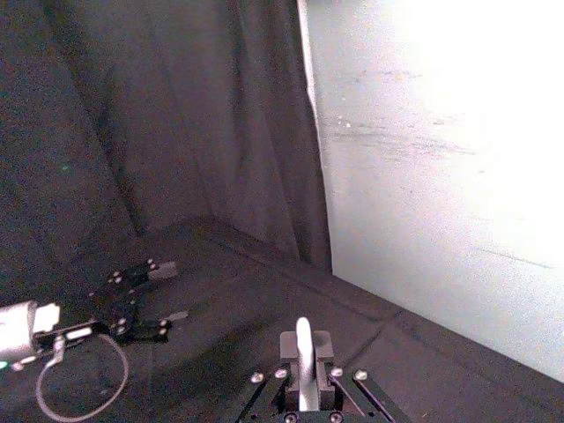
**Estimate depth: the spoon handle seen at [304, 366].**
0.142 m.

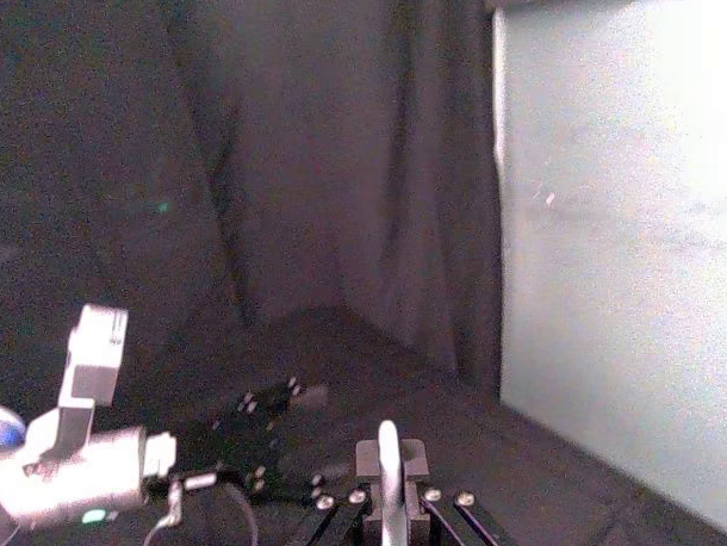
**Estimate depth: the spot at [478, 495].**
0.448 m.

